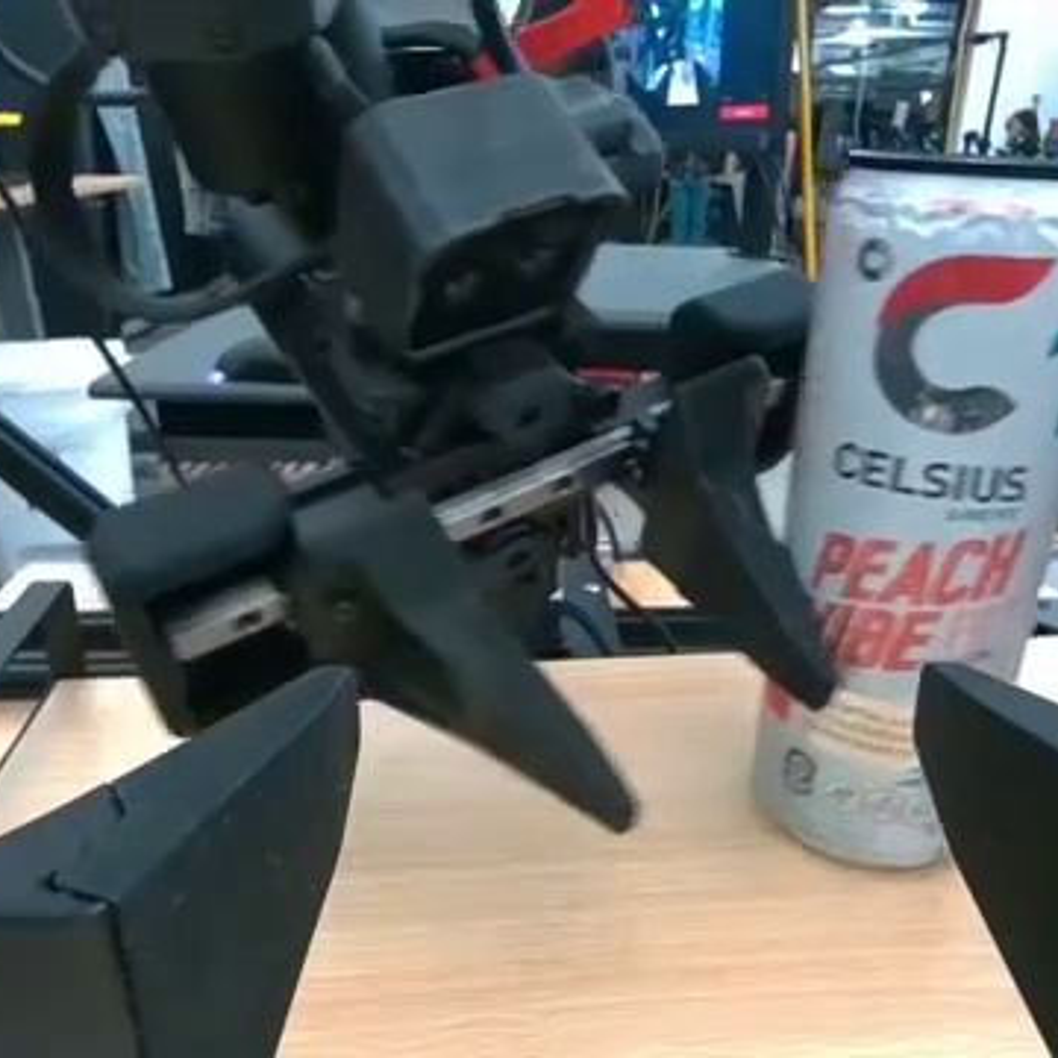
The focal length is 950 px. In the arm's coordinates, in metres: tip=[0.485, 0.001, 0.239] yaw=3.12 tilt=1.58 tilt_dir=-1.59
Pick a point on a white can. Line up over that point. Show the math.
White can: at (974, 260)
Spot straight below the gripper: below the picture
Offset right in the picture ≈ 0.059 m
Offset up in the picture ≈ 0.074 m
Picture right, in the arm's axes = (cos(yaw), sin(yaw)) = (cos(3.12), sin(3.12)) = (-1.000, 0.022)
Picture up, in the arm's axes = (-sin(yaw), cos(yaw)) = (-0.022, -1.000)
Move = offset right · picture right + offset up · picture up = 0.059 · (-1.000, 0.022) + 0.074 · (-0.022, -1.000) = (-0.061, -0.073) m
New position = tip + move = (0.485, 0.001) + (-0.061, -0.073) = (0.424, -0.072) m
Distance to move = √((-0.061)² + (-0.073)²) = 0.095 m
Lined up already (within 0.02 m)? 0.095 ≥ 0.02, so no
